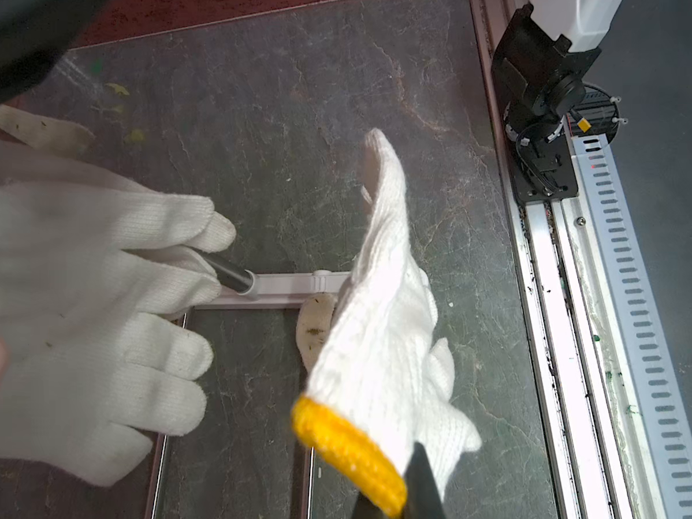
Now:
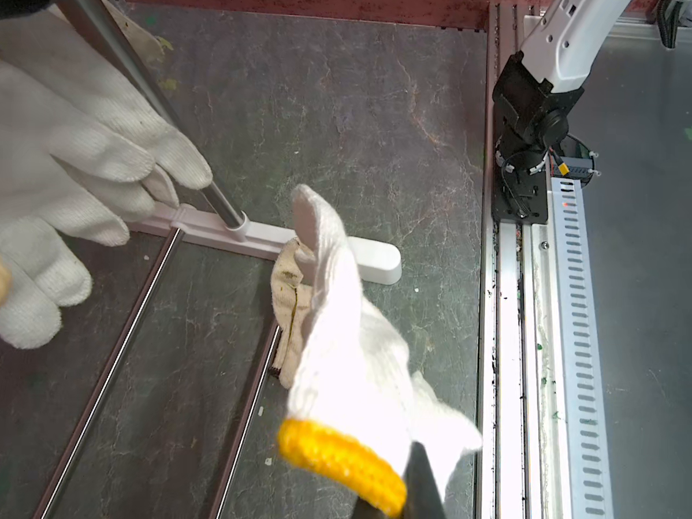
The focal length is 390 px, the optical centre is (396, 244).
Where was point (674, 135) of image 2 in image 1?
out of view
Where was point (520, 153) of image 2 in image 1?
[533, 125]
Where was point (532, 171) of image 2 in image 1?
[551, 138]
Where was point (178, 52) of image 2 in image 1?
[136, 95]
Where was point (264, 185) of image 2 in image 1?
[264, 226]
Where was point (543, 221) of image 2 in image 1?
[573, 194]
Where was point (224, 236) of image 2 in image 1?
[237, 299]
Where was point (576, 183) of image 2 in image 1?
[601, 139]
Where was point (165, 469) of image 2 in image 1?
out of view
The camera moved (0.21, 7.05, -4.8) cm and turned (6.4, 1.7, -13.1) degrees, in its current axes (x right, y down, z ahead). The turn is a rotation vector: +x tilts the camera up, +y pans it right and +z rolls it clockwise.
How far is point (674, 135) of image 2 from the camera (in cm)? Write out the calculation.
In image 1: out of view, so can't triangulate
Depth by eye ≈ 57.2 cm
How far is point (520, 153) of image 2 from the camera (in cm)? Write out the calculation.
In image 1: (533, 125)
Lens distortion: small, but non-square pixels can throw off triangulation
Depth by eye ≈ 50.3 cm
